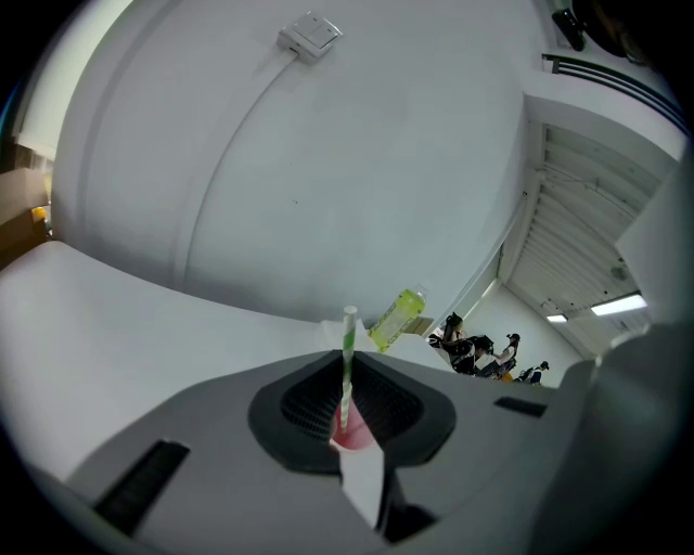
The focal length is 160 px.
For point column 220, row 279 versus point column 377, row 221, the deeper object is point column 377, row 221.
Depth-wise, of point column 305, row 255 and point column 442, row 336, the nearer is point column 305, row 255.
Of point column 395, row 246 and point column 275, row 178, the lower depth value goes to point column 275, row 178.
